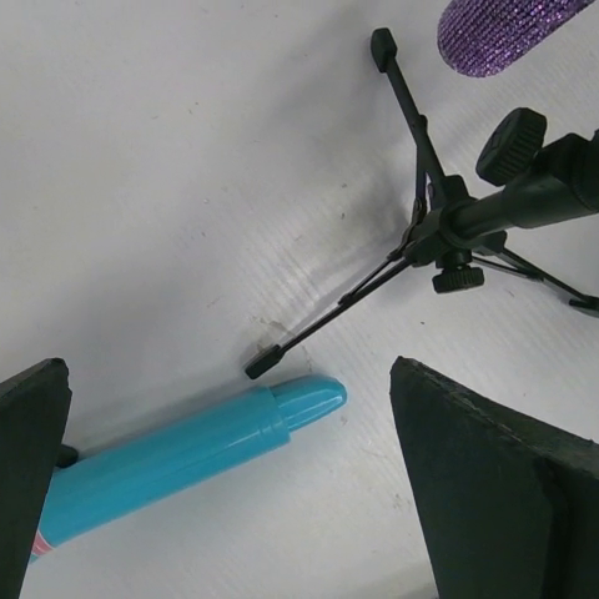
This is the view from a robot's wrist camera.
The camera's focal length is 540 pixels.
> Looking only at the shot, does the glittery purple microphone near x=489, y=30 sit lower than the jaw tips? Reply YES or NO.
NO
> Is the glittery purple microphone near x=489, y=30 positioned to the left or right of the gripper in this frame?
right
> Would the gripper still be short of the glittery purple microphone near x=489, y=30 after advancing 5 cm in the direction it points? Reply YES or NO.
YES
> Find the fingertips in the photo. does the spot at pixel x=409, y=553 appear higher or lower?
lower
